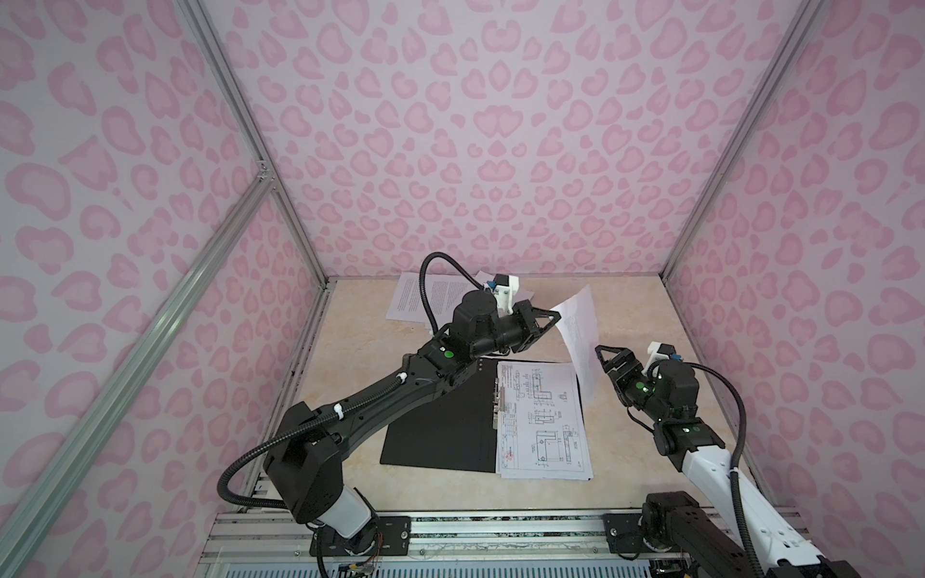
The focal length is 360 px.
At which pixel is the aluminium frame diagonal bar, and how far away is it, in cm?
(263, 183), 90.6 cm
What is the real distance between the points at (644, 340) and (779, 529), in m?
0.655
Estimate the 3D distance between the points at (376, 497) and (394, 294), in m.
0.610
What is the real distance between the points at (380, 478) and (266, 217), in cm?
73.5
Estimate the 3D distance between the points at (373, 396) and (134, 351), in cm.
42.5
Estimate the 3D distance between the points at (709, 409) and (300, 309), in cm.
121.7
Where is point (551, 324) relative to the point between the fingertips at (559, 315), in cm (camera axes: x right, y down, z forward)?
-2.0, 1.7, -2.3
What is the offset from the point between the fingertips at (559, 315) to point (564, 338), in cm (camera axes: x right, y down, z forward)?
0.9, 4.5, -0.6
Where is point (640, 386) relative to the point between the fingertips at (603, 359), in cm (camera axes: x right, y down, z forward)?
2.9, 3.5, -11.9
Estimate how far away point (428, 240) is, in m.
1.157
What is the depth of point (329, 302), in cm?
118.9
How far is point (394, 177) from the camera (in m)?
0.994
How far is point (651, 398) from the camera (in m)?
0.681
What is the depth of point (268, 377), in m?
0.986
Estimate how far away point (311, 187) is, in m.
1.012
